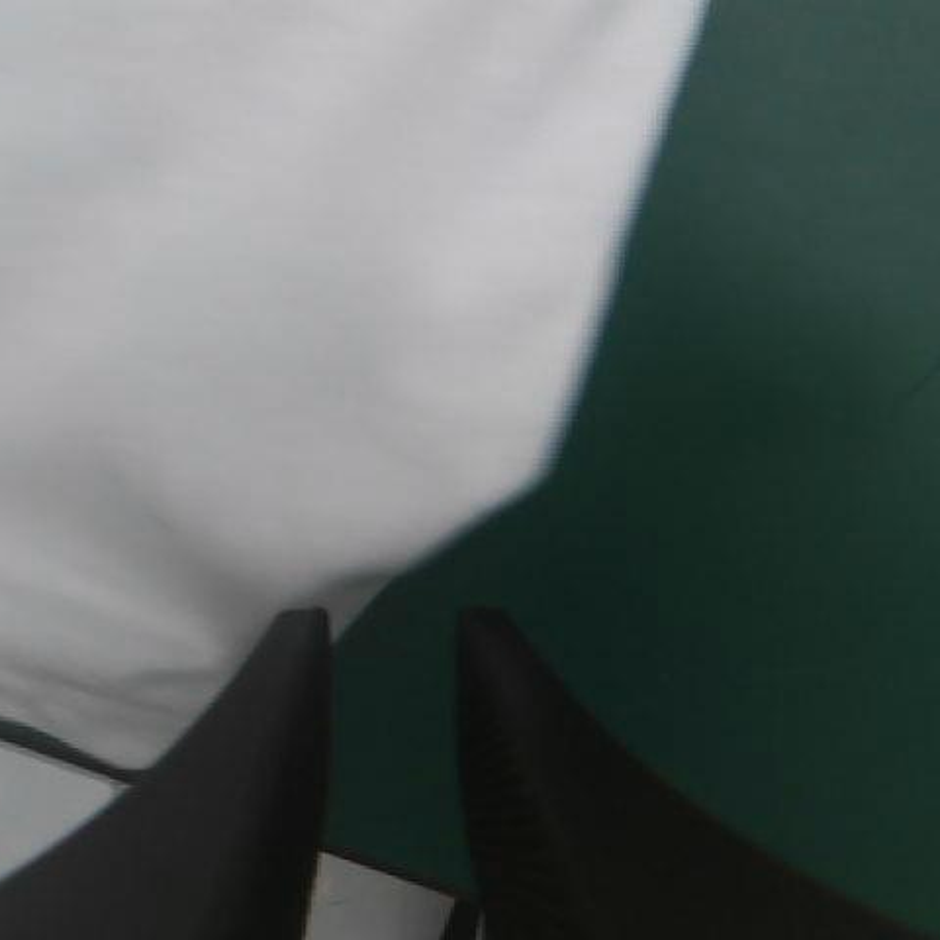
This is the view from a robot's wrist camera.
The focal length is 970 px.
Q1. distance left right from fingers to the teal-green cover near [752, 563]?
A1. 5.5 cm to the right

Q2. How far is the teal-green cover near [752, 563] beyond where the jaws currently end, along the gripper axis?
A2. 2.6 cm

